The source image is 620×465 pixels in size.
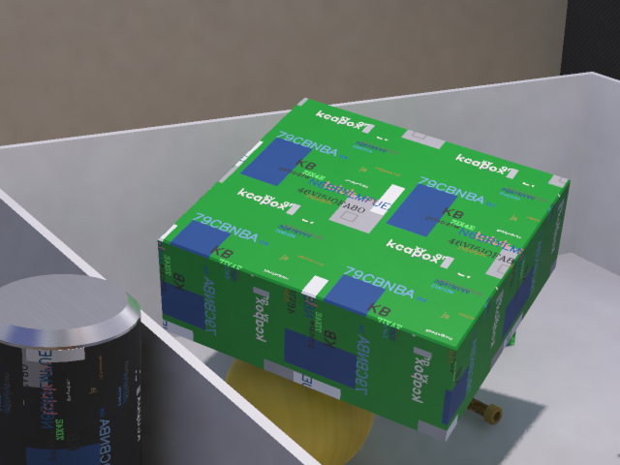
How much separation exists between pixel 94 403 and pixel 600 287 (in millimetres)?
454

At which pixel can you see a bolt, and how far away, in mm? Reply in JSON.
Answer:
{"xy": [486, 411], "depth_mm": 638}

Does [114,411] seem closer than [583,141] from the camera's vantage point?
Yes

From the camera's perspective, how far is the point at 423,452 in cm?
61.4

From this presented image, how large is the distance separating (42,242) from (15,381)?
12.1cm

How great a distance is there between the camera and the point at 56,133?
134.98 inches

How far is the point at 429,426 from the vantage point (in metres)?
0.521

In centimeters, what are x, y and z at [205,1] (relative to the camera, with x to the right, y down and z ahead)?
(-27.7, -61.5, 358.1)

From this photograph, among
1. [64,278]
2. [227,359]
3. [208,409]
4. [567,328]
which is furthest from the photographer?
[567,328]

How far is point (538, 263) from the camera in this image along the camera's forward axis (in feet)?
1.874

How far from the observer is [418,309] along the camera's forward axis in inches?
19.99

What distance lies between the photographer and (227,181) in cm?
57.0

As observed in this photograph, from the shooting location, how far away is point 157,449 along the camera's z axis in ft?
1.515

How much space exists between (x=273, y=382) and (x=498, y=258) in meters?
0.106

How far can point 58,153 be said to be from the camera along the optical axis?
0.648 metres

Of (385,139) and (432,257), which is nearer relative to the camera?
(432,257)

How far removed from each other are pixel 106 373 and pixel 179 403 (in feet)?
0.096

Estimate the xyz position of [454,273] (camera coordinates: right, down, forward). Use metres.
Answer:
(0.057, 0.016, 0.525)
